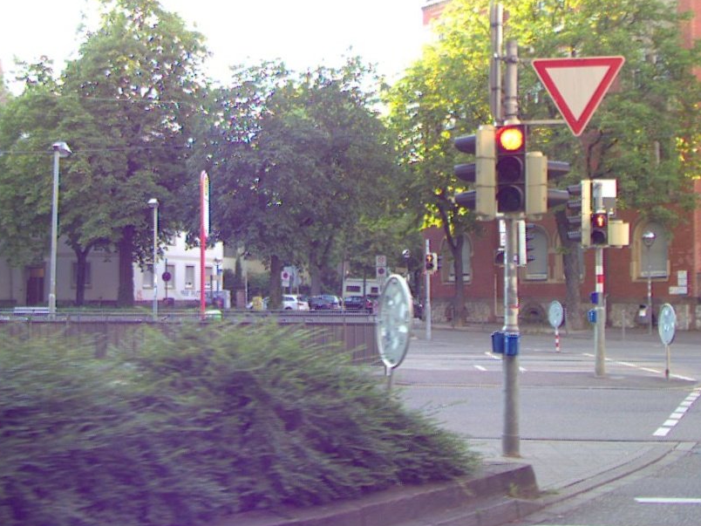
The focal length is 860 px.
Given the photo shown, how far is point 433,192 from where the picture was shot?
42.5 m

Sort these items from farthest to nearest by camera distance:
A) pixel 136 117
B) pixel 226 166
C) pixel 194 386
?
pixel 136 117, pixel 226 166, pixel 194 386

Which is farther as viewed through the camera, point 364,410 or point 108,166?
point 108,166

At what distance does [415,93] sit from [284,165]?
10135 mm

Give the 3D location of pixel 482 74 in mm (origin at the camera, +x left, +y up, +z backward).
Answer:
(-1249, 1767, -8712)

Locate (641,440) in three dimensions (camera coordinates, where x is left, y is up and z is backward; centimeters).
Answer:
(-288, -173, -926)

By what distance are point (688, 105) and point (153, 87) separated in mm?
20906

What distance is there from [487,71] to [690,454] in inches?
156

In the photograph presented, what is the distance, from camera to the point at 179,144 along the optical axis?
37.2 m

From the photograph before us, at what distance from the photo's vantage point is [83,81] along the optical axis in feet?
126

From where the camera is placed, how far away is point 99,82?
118 ft

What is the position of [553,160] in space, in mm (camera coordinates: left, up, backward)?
(-7292, 3665, -33345)

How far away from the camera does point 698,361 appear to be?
1878 centimetres

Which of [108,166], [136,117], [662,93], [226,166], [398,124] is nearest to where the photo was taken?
[226,166]

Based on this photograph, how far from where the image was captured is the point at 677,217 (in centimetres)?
3754

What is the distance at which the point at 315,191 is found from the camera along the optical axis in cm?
3517

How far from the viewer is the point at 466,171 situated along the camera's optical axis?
8.80 m

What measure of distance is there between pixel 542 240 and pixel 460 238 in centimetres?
486

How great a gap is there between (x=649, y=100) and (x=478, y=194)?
1105 inches

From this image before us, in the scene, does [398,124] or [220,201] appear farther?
[398,124]

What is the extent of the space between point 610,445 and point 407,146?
3462 cm

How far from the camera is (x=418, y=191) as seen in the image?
38137mm

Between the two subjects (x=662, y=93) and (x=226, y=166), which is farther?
(x=662, y=93)
